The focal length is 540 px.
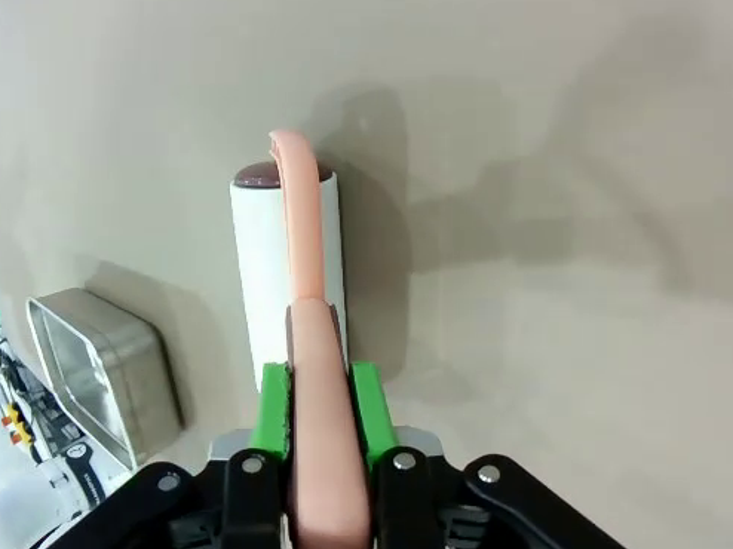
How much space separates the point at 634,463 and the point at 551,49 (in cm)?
15.7

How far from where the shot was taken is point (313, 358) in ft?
0.48

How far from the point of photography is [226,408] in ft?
1.18

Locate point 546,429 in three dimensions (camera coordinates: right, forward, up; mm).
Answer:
(74, 207, -63)

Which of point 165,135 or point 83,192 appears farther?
point 83,192

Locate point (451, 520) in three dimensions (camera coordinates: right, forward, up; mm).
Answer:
(18, 102, -50)

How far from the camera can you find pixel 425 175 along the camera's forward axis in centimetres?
20.6

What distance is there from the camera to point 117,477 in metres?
0.83

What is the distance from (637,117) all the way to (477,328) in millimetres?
103

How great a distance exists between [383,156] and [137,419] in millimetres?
278

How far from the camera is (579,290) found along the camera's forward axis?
18.2 centimetres

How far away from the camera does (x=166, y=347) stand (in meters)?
0.39

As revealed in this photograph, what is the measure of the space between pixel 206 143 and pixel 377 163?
11.6 centimetres

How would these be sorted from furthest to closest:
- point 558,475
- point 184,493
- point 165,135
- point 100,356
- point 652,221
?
point 100,356 > point 165,135 > point 558,475 > point 652,221 > point 184,493

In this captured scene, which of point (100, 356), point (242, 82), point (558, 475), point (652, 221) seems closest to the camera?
point (652, 221)

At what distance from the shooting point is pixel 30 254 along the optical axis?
22.29 inches

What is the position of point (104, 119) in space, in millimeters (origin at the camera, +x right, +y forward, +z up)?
(-188, 347, 112)

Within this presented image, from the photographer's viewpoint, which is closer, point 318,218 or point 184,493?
point 184,493

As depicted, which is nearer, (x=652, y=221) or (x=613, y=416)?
(x=652, y=221)

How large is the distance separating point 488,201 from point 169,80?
203mm

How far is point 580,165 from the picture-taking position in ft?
0.55

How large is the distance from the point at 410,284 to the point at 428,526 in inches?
5.68

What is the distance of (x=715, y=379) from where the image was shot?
15.7cm
